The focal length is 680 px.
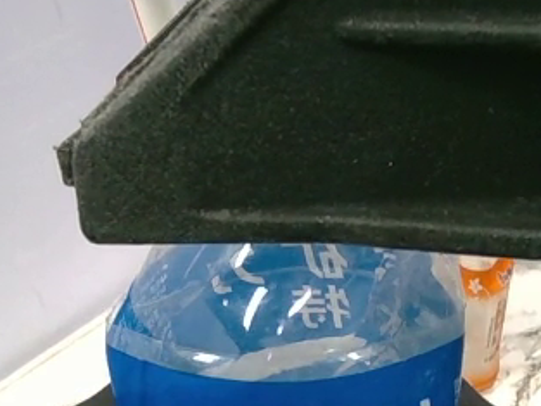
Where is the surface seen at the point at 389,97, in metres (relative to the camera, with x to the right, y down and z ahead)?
(0.013, -0.012, 0.076)

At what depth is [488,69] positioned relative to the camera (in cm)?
7.5

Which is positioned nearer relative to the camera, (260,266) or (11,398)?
(260,266)

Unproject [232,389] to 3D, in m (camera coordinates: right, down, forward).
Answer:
(-0.005, 0.024, 0.084)

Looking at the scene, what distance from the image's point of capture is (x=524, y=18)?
7.2 cm

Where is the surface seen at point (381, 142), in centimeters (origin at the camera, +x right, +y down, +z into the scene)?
(1.3, -0.7, 7.8)

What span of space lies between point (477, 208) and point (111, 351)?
55 mm

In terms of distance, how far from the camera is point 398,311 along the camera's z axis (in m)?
0.090

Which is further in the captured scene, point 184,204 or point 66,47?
point 66,47

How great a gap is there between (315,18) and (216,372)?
0.044 metres

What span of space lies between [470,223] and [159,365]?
0.044 metres

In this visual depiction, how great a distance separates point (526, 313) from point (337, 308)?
66.2 cm

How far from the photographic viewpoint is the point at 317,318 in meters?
0.087

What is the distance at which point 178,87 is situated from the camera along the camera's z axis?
0.076 meters

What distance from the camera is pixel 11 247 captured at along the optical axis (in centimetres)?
68.5

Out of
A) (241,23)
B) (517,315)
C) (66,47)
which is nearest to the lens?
(241,23)

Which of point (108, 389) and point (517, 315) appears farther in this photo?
point (517, 315)

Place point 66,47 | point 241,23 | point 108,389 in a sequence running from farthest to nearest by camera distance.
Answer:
point 66,47 > point 108,389 > point 241,23

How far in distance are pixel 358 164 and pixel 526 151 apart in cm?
2.0

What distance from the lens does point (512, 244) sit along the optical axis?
0.076 meters

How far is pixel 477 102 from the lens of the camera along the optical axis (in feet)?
0.250

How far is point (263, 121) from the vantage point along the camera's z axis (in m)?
0.077

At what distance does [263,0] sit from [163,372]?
4.8 centimetres
